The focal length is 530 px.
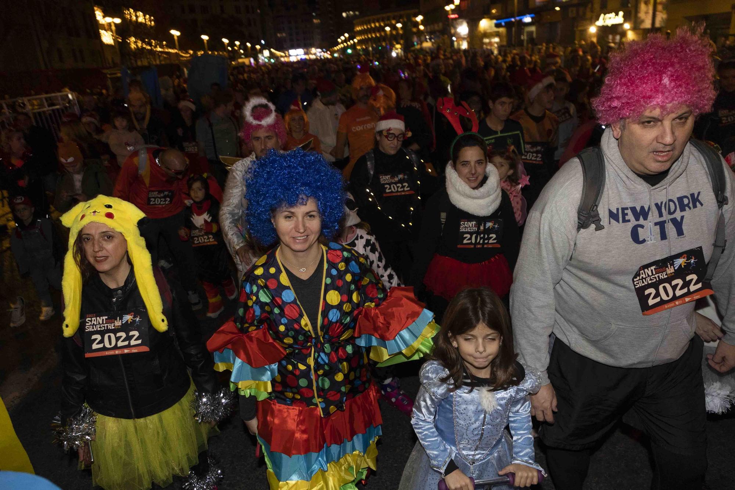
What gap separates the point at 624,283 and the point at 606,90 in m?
0.87

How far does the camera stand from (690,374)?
2.58 meters

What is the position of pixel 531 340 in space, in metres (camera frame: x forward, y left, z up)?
(2.54, -0.78, -0.46)

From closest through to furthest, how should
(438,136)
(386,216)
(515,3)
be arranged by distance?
(386,216)
(438,136)
(515,3)

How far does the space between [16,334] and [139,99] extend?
4.36 m

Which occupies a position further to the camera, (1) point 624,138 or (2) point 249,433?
(2) point 249,433

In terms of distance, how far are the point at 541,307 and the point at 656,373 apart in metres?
0.64

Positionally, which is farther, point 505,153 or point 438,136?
point 438,136

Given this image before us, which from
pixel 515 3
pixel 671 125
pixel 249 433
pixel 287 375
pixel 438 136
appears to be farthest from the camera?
pixel 515 3

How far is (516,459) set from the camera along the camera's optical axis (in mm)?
2572

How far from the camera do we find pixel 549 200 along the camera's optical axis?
2.39 meters

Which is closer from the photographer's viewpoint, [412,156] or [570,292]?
[570,292]

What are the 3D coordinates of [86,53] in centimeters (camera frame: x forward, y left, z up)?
(4434, 2333, 1589)

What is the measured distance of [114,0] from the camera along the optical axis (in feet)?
116

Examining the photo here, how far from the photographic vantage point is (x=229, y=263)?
21.4 feet

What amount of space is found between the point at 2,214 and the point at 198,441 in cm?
575

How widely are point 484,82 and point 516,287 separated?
13.6 meters

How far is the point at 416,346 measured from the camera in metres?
2.75

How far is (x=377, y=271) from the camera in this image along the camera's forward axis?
14.2ft

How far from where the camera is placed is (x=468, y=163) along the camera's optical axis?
4.21 m

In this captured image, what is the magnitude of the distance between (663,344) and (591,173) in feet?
2.85

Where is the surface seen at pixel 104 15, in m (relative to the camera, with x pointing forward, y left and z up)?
(35.47, 17.49, 15.23)

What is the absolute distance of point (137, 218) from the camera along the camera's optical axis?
3.03 meters
